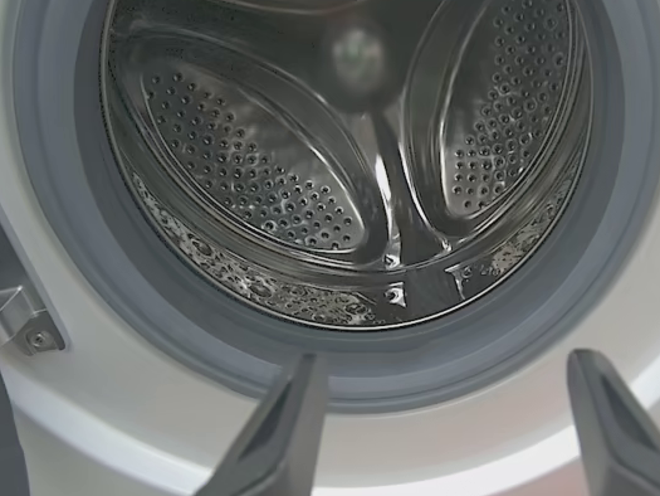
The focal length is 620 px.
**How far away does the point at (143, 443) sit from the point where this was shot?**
Roughly 0.375 m

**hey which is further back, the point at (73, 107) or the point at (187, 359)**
The point at (187, 359)

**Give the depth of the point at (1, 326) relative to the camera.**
Roughly 0.320 m

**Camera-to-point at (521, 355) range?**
Roughly 0.335 m

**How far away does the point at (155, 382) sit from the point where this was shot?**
Roughly 0.360 m

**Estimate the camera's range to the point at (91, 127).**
Roughly 0.321 m

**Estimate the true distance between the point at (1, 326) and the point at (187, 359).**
Roughly 0.089 m

